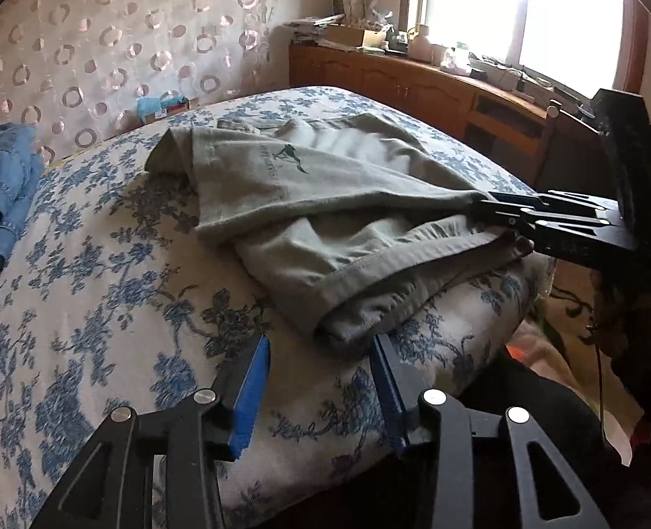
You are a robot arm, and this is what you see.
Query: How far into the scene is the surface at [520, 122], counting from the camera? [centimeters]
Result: 97.5 centimeters
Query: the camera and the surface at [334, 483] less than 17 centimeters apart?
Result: yes
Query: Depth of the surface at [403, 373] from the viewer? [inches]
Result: 3.4 inches
